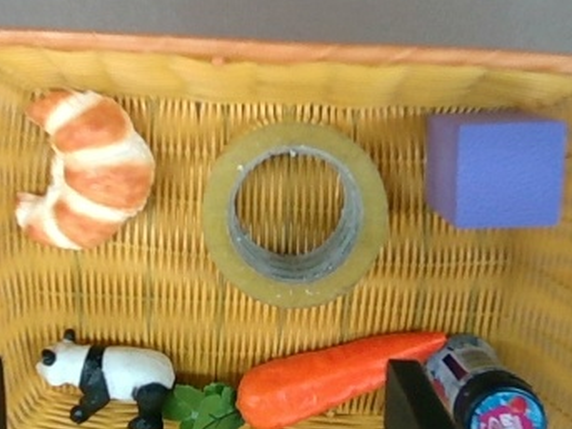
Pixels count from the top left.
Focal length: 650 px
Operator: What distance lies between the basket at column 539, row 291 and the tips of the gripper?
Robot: 332 millimetres
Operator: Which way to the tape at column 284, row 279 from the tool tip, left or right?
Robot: Right
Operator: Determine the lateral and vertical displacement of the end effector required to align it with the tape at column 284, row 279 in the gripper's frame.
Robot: Right 39 millimetres and down 34 millimetres
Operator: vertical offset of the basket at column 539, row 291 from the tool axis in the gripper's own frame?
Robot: Down 51 millimetres
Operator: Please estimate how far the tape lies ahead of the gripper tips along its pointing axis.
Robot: 224 millimetres
